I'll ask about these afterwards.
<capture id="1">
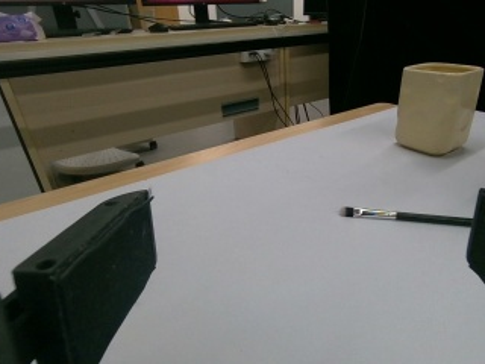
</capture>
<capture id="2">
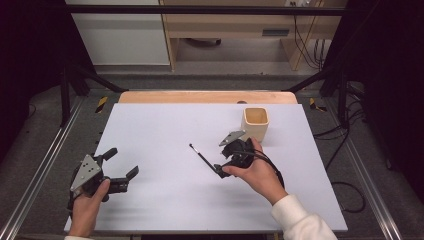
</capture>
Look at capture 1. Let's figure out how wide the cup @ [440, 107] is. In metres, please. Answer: roughly 0.097 m
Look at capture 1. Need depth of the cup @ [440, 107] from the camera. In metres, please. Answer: Looks like 0.411 m.
